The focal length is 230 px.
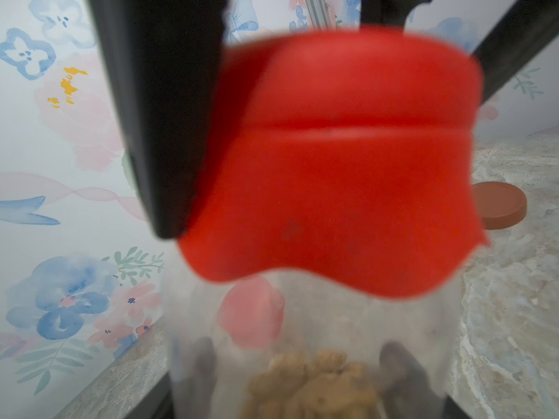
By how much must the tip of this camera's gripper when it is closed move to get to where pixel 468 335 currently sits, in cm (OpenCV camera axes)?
(19.8, 7.6, 14.4)

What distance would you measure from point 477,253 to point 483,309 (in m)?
0.08

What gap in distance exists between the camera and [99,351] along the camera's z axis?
0.50 metres

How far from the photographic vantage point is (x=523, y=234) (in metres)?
0.28

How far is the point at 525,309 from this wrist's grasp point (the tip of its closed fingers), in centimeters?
29.3

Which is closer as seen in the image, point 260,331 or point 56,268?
point 260,331

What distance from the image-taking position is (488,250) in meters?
0.29

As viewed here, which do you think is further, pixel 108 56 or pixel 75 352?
pixel 75 352

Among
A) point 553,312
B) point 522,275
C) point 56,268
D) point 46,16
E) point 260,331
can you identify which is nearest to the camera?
point 260,331

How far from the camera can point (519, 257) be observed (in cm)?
26.6

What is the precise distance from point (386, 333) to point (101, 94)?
557 mm

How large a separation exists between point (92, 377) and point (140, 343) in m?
0.12

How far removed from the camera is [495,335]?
0.742 ft

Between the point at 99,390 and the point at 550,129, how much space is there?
0.96 m

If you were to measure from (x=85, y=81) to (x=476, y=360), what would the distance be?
66.0cm

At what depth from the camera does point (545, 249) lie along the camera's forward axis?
0.26 m

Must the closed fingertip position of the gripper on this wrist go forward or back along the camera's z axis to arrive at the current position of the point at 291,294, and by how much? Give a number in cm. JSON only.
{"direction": "back", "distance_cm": 1.8}

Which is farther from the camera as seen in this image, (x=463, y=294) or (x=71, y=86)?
(x=71, y=86)

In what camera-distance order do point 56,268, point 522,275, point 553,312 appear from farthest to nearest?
point 56,268 > point 522,275 > point 553,312

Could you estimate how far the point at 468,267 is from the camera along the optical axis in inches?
11.27

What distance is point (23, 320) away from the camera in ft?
1.43

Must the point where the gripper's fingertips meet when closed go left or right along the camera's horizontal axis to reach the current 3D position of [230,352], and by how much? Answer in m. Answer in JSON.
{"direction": "left", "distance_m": 0.020}

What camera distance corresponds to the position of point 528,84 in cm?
40.3

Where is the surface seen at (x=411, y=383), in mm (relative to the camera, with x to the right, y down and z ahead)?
(40, 49, 67)

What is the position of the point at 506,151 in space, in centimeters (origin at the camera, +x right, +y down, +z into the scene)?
(41.2, -9.8, 39.6)

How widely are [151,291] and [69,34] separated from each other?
452mm

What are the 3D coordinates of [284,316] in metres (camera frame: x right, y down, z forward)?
(0.002, 0.031, 0.071)
